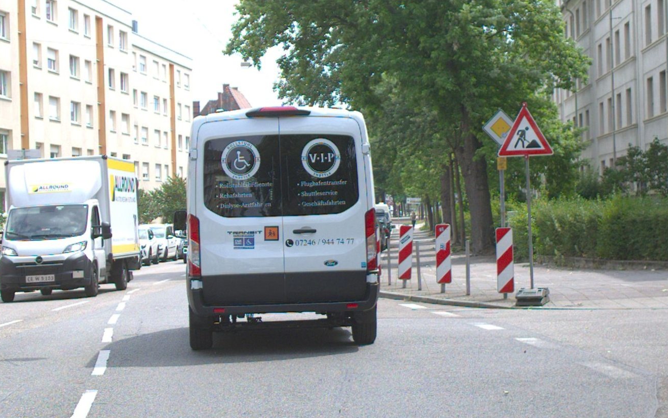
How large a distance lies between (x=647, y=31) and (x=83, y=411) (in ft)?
226

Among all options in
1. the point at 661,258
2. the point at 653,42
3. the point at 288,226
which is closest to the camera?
the point at 288,226

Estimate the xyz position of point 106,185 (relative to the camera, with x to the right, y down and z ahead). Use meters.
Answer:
(-5.03, -0.51, 38.65)

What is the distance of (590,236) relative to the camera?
133ft

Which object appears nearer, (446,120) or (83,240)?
(83,240)

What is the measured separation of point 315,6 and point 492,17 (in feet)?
19.2

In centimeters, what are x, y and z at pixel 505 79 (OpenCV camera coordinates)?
(523, -390, 5371)

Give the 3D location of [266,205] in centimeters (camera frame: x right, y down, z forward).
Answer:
(-67, -3, 1743)

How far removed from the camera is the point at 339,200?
1746 centimetres

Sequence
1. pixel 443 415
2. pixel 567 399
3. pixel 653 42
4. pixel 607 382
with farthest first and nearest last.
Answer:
pixel 653 42 → pixel 607 382 → pixel 567 399 → pixel 443 415

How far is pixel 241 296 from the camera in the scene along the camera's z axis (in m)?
17.0

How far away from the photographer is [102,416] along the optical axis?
42.2ft

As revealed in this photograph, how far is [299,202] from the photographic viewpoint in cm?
1743

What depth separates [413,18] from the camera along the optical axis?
54009 mm

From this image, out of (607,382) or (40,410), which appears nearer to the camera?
(40,410)

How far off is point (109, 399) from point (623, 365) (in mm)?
4788

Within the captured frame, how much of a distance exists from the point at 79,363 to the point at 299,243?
2.50m

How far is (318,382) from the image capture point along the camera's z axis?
589 inches

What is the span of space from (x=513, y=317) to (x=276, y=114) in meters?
6.71

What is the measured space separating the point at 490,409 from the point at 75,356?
21.6 feet

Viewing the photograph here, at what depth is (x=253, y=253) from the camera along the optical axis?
1735 centimetres

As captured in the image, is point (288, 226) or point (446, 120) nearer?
point (288, 226)

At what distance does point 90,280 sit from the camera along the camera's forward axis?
122 feet
